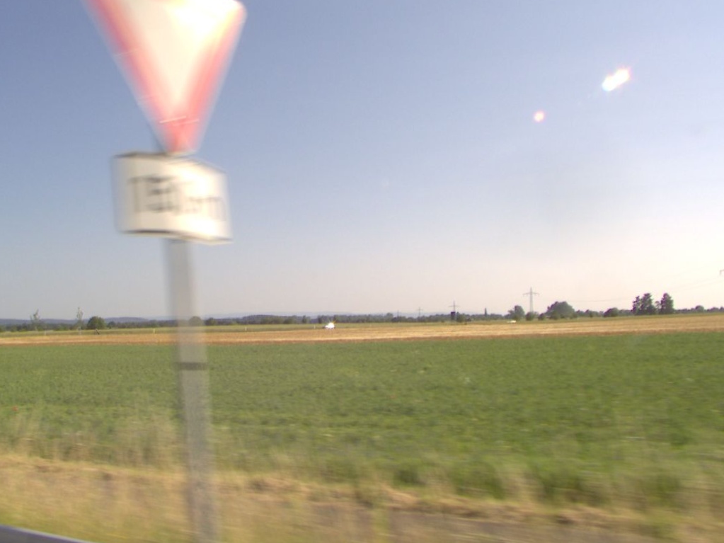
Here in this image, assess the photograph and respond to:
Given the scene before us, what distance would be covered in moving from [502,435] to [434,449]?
228 cm

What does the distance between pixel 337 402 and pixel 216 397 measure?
378cm

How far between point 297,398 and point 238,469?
32.7ft

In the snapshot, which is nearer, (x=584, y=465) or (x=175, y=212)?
(x=175, y=212)

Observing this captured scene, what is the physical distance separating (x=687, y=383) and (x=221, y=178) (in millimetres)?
23288

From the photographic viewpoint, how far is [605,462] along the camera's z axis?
437 inches

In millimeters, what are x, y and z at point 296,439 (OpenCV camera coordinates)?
(-1421, 3463, 14688)

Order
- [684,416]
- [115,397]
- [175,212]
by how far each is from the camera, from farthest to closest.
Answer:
[115,397], [684,416], [175,212]

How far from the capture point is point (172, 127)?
2.89 m

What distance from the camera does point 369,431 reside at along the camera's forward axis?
14.9 meters

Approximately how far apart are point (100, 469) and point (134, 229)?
10592 millimetres

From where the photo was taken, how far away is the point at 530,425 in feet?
50.5

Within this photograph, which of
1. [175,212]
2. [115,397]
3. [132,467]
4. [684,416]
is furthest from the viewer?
[115,397]

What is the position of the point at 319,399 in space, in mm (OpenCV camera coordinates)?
(-1307, 3717, 20861)

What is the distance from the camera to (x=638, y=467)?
35.1ft

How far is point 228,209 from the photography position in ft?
10.2

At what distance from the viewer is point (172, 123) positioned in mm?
2903

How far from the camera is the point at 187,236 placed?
277 centimetres

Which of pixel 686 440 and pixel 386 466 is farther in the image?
pixel 686 440

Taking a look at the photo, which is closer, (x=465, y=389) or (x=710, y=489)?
(x=710, y=489)

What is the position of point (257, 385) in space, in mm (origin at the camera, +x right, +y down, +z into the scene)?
(-3940, 4118, 25807)

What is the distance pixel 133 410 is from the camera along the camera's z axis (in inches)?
786

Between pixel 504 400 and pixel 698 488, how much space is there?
9574 mm
